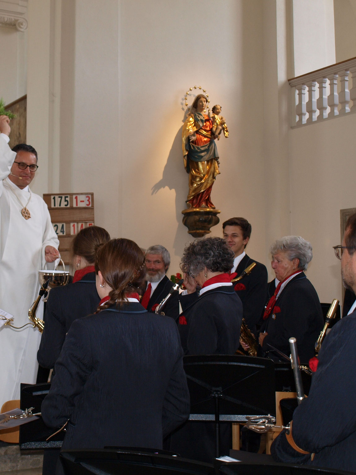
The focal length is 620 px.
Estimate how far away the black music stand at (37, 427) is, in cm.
282.2
